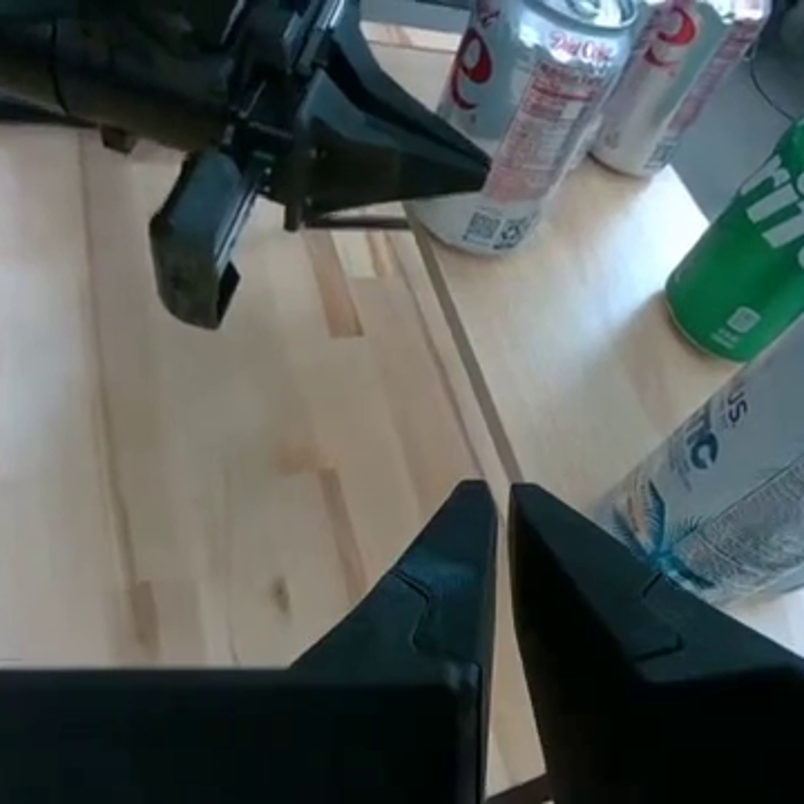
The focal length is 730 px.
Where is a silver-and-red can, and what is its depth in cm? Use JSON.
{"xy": [543, 54], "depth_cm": 26.8}
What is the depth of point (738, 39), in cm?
36.7
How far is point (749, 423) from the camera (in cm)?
20.4
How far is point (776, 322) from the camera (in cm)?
33.8
